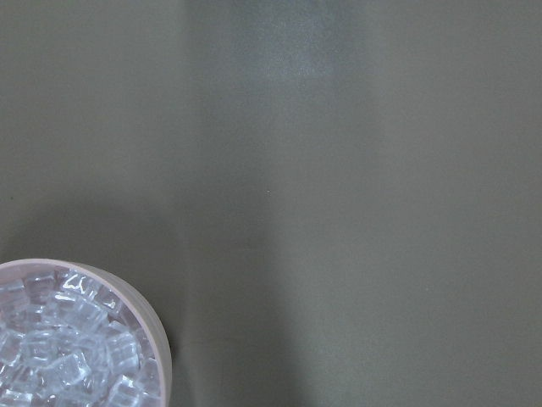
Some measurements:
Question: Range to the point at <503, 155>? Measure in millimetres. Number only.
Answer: 370

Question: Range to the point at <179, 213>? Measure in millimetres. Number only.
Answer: 391

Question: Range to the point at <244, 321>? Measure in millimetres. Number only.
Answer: 383

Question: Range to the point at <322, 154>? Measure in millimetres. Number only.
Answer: 383

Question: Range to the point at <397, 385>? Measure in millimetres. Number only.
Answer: 371

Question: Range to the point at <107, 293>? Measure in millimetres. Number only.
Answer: 333

